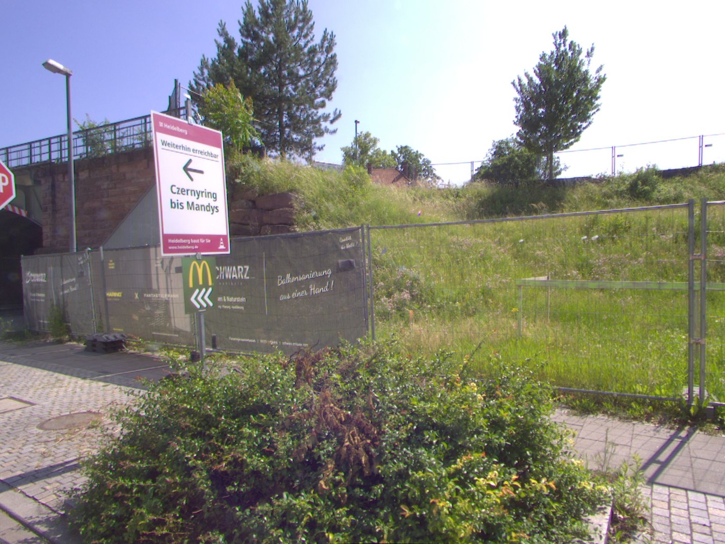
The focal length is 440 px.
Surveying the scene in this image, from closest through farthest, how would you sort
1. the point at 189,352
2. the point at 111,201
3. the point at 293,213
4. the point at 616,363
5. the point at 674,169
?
the point at 616,363 < the point at 189,352 < the point at 293,213 < the point at 111,201 < the point at 674,169

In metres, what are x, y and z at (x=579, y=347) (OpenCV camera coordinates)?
(3.08, 1.03, 6.19)

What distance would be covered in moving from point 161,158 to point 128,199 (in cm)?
1367

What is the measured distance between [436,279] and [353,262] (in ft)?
15.3

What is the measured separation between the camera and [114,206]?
16312mm

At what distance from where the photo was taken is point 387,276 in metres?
10.6

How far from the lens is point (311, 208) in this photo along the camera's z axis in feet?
46.5

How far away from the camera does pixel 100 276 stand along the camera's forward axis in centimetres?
943

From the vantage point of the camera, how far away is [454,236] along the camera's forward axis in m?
14.3

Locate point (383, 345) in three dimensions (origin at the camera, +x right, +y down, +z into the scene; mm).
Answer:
(320, 1052, 6616)

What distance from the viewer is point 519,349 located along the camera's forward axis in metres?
5.79

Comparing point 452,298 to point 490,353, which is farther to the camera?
point 452,298

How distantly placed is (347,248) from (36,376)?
5.20 meters

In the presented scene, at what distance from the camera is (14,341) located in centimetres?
1064

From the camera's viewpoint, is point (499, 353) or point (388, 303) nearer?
point (499, 353)

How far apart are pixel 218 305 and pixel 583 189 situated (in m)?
20.9

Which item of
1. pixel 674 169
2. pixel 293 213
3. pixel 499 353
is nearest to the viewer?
pixel 499 353

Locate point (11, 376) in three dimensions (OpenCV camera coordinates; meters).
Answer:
(-5.37, 1.53, 6.97)

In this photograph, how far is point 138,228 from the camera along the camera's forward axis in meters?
15.3

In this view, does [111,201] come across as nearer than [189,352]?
No

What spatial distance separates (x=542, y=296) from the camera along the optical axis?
9880 millimetres

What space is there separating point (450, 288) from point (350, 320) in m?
4.56

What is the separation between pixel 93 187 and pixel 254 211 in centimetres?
704
